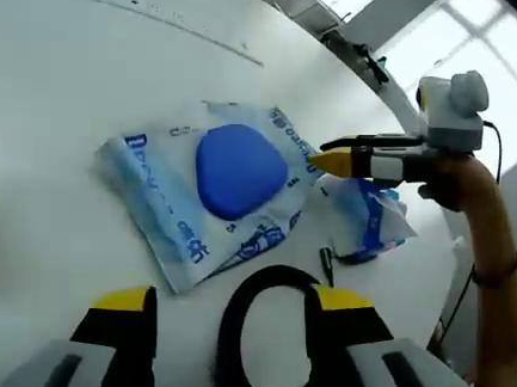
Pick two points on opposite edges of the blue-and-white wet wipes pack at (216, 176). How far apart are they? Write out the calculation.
True size ≈ 14.5 cm
Endpoints: (183, 110), (255, 254)
Size in pixels = √((255 - 183)² + (254 - 110)²) = 161 px
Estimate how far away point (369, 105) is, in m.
1.02
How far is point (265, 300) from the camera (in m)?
0.19
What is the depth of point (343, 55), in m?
2.30
